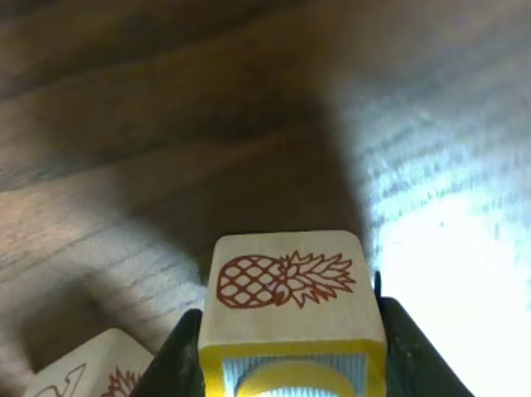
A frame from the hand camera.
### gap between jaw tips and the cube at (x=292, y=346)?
2.1 centimetres

